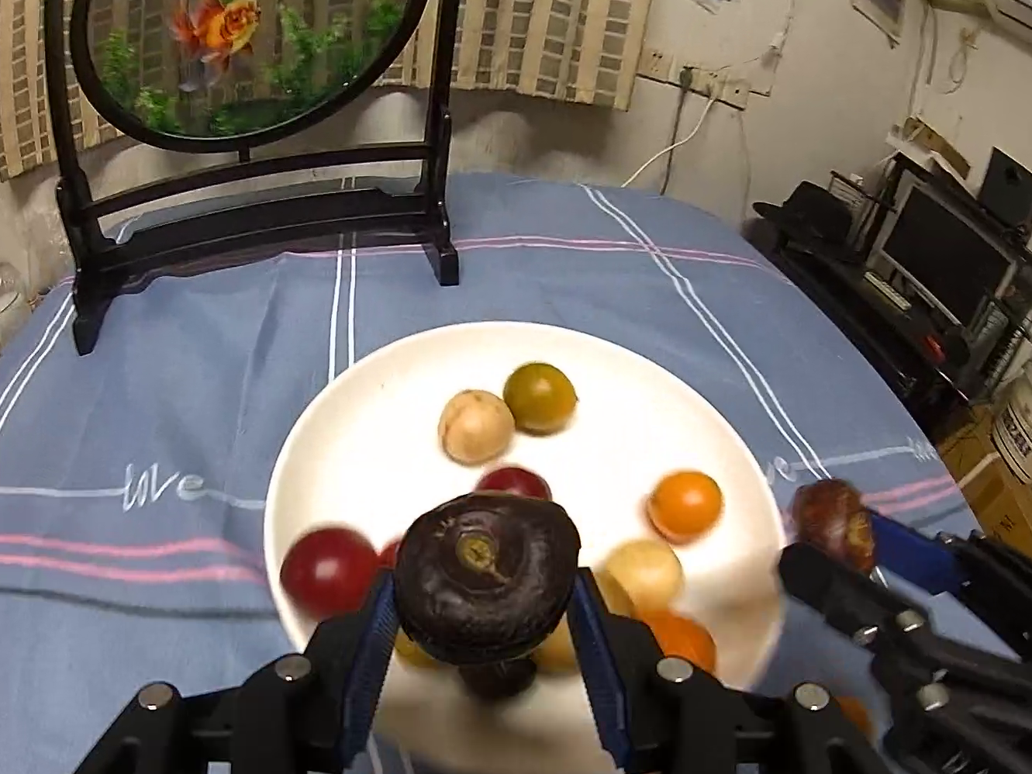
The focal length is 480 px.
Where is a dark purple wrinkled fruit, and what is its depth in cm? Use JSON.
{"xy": [488, 564], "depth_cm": 10.9}
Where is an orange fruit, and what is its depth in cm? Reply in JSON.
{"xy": [685, 505], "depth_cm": 21.5}
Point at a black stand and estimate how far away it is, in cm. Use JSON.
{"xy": [108, 270], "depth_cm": 32.1}
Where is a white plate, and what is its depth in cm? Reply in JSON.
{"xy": [363, 459], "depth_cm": 24.5}
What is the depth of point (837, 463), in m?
0.283
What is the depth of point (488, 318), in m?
0.360
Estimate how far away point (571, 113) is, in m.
0.860
